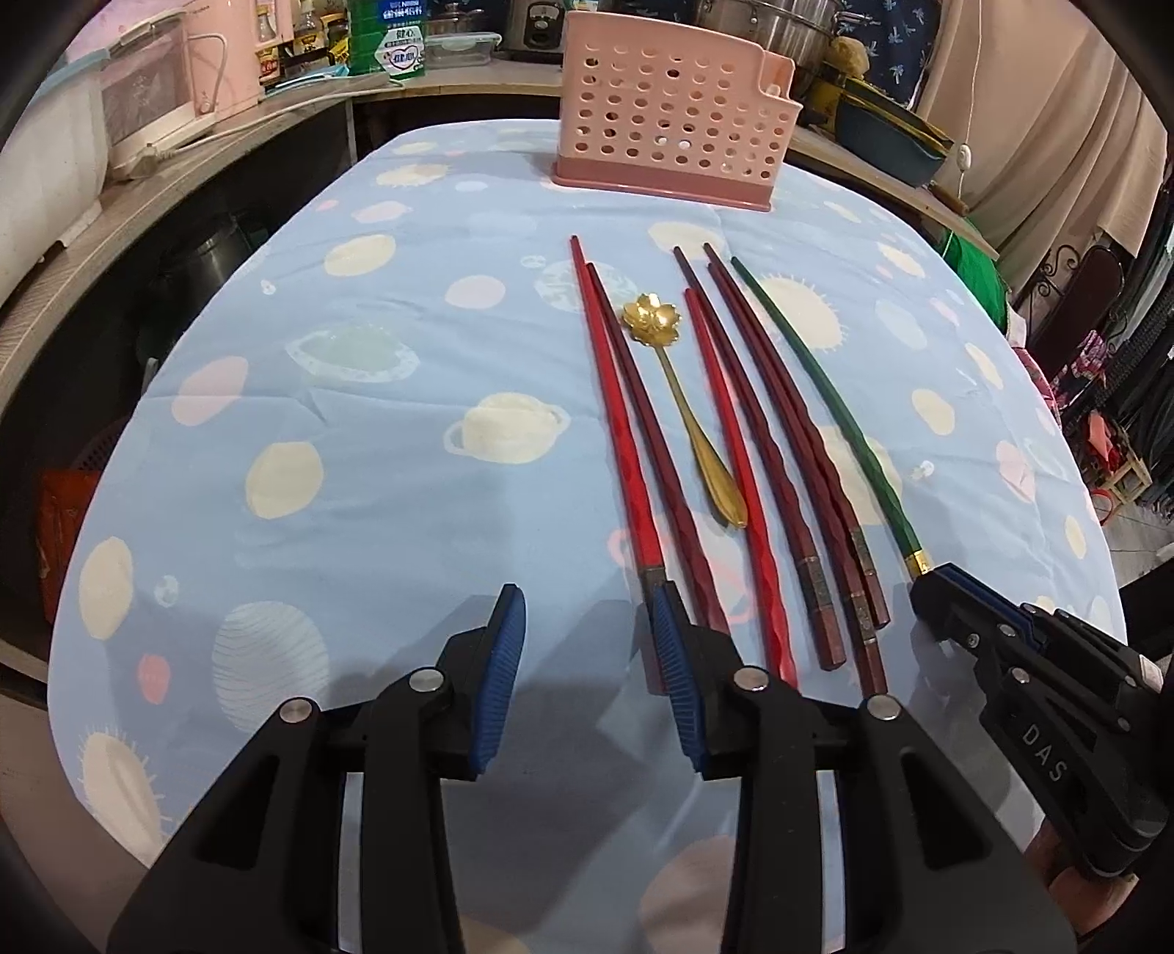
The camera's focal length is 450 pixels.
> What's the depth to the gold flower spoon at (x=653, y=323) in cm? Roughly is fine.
roughly 20 centimetres
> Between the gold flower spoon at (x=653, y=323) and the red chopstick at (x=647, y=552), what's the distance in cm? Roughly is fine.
roughly 11 centimetres
